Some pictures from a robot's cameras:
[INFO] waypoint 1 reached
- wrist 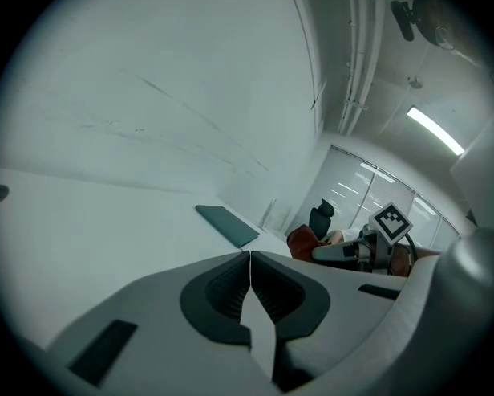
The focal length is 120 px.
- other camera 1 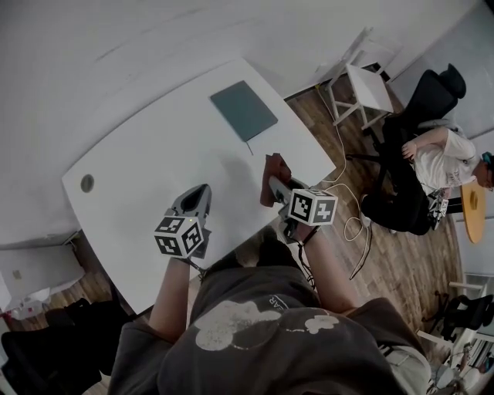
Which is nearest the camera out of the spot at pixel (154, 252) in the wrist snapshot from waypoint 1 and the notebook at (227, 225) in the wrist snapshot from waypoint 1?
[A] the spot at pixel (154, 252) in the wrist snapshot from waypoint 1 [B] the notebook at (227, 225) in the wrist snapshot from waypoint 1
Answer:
[A] the spot at pixel (154, 252) in the wrist snapshot from waypoint 1
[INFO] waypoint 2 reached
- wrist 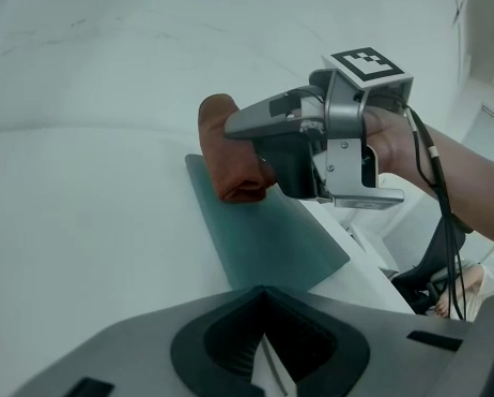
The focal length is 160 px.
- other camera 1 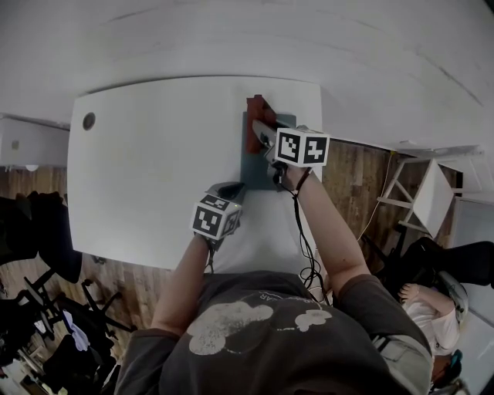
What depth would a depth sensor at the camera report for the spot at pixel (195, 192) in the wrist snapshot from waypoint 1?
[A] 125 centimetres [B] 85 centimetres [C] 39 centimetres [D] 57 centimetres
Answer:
[D] 57 centimetres
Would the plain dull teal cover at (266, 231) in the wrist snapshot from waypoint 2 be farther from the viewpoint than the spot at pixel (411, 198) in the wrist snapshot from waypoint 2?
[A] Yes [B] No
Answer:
[B] No
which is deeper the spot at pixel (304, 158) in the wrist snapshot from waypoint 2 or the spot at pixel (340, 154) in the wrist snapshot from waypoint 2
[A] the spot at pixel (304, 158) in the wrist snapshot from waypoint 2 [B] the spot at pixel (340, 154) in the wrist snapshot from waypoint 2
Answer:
[A] the spot at pixel (304, 158) in the wrist snapshot from waypoint 2
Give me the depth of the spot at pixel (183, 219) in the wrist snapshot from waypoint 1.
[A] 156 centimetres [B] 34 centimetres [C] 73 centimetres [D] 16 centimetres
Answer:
[B] 34 centimetres
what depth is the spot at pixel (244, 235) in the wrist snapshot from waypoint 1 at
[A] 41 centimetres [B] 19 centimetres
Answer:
[A] 41 centimetres
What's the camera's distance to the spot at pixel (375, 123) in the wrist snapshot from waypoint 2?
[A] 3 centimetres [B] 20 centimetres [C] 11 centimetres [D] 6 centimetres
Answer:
[C] 11 centimetres
